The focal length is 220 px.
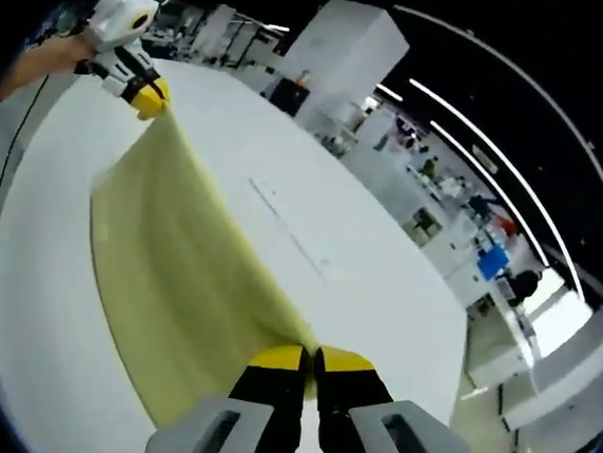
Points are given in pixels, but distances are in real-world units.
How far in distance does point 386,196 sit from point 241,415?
1.044 m

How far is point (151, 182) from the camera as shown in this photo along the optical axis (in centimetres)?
17.4

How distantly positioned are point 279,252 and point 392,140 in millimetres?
2330

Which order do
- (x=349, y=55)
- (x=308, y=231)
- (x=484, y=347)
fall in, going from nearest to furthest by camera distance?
(x=308, y=231) → (x=484, y=347) → (x=349, y=55)

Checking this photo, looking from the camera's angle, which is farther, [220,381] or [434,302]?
[434,302]

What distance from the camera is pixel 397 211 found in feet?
3.149

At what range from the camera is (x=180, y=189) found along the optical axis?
15.5 centimetres

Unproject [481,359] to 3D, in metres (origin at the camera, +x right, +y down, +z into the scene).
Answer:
(2.039, 1.465, 1.571)

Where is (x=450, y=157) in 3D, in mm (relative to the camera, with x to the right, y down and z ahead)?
(4154, -2002, 5075)

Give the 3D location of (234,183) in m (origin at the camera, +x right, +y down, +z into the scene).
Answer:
(-0.142, -0.093, 0.457)

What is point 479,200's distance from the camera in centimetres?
441.3

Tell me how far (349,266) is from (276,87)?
2.798 metres

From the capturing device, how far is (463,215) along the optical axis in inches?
68.96

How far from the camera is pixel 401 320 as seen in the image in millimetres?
439

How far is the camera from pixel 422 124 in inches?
193.47

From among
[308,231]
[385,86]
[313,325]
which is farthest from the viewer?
[385,86]

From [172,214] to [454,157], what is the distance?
6.825 m

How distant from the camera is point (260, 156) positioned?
0.613 metres

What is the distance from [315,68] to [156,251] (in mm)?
3065

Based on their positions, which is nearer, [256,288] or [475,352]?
[256,288]

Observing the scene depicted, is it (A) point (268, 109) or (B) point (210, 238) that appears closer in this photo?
(B) point (210, 238)

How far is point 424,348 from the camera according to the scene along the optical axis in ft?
1.351
